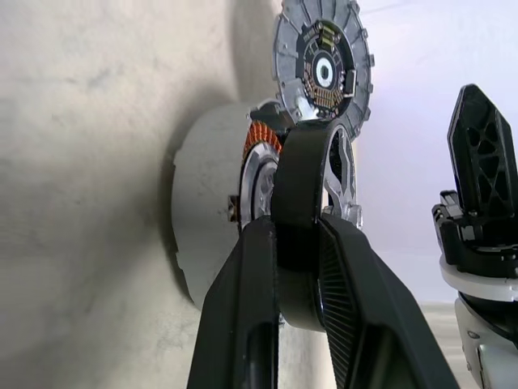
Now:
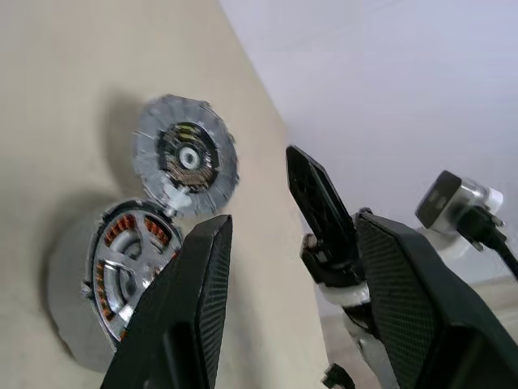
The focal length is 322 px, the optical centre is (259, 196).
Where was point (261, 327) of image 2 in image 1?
hidden
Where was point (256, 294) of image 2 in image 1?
hidden
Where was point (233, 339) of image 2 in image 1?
hidden
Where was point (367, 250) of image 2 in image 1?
on the gripper
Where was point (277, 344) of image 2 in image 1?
hidden
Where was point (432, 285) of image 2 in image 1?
on the gripper
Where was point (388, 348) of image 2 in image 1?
on the gripper
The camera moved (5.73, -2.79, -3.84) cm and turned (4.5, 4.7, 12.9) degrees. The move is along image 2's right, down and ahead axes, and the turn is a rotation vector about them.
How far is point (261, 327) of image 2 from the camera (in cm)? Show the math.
In image 1: hidden, so can't triangulate
Depth by eye ≈ 33.7 cm
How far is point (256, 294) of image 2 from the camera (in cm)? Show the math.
In image 1: hidden, so can't triangulate
Depth by eye ≈ 35.2 cm
